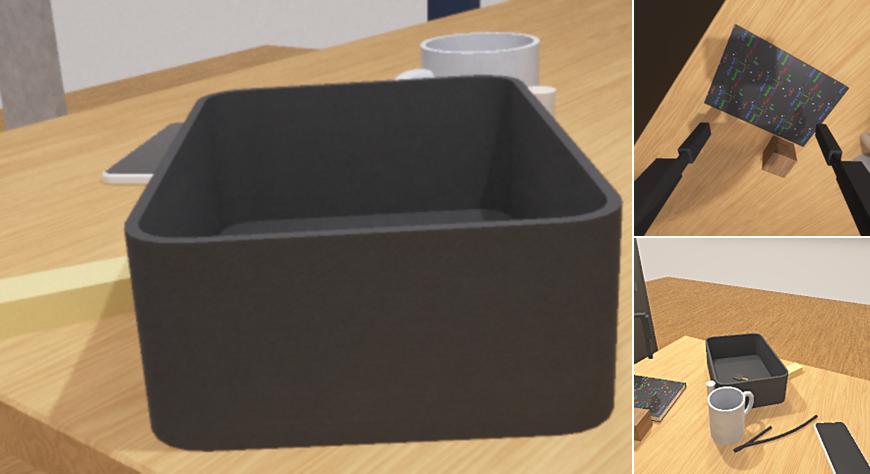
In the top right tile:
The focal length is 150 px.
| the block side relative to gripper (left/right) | Right. |
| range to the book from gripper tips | 9.5 cm. |
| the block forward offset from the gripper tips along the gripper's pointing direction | 6.7 cm. |
